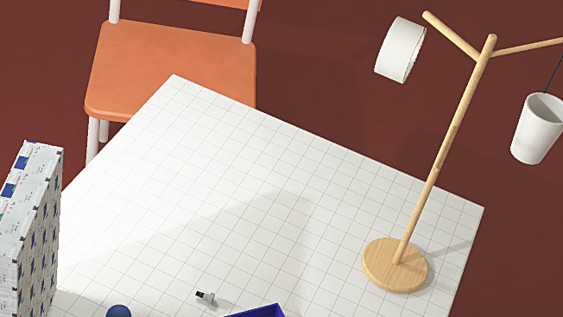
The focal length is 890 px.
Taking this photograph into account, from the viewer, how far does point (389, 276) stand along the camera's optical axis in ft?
5.124

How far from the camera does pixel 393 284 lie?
61.05 inches

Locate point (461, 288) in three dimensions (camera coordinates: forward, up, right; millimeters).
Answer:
(2685, -396, 546)

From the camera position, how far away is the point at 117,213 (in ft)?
5.135

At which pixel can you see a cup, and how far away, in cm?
[538, 129], 130.7 cm

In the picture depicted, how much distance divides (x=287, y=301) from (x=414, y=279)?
0.237 metres

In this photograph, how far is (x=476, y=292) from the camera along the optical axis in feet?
8.813

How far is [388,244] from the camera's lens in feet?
5.314

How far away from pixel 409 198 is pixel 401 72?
43.5 cm

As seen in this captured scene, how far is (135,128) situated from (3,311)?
64.4 cm

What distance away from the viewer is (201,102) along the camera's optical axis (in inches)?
72.02

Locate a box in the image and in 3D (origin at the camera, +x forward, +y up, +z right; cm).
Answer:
(19, 258), at (108.8, -12.0, -31.5)

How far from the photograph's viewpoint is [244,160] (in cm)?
172.8

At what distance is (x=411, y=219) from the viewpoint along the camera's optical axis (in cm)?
151.0

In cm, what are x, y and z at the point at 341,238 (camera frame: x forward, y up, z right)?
(162.6, -14.7, 11.0)
